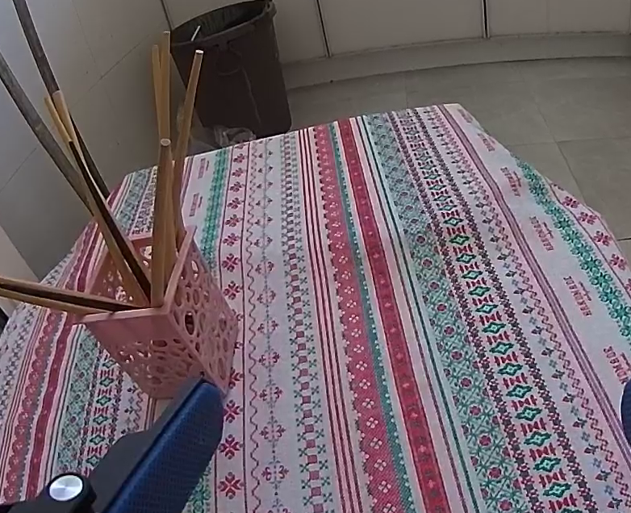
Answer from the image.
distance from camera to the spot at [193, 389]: 104 mm
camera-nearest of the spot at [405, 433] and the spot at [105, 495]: The spot at [105, 495]
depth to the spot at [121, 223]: 552 mm
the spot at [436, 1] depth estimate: 1066 mm
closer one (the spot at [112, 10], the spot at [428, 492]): The spot at [428, 492]
